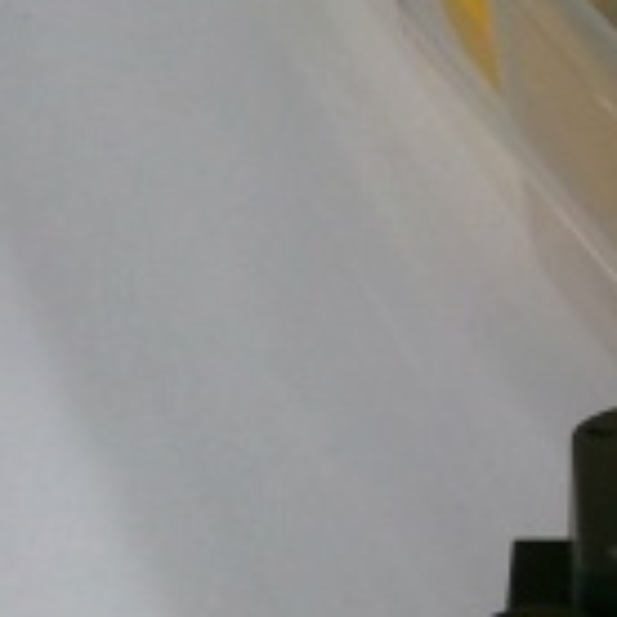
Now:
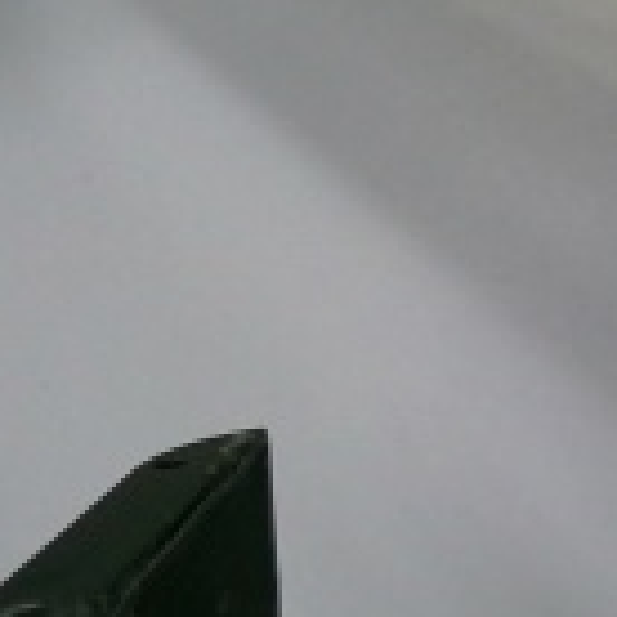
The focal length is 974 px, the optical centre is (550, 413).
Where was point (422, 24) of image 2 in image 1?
[450, 518]
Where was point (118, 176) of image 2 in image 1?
out of view
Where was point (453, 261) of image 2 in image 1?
out of view
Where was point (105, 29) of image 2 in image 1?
out of view
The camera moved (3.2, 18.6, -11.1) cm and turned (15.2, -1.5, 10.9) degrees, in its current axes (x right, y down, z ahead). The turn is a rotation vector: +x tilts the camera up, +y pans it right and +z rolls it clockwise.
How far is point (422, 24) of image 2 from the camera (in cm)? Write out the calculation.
Same point in image 1: (450, 518)
Lens distortion: small
Corrected for the turn = (450, 518) rotated by (-15.2, 1.5, -10.9) degrees = (518, 808)
Disparity in y = 808 - 24 = 784 px
Pixels from centre = 808 - 413 = 395 px
Depth = (focal length · move down - pixels from centre · move ahead) / disparity = (974 · 18.6 - 395 · (-11.1)) / 784 = (18116.4 - (-4384.5)) / 784 = 22500.9 / 784 = 28.7 cm
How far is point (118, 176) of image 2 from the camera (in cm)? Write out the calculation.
Same point in image 1: out of view, so can't triangulate
Depth ≈ 27.0 cm
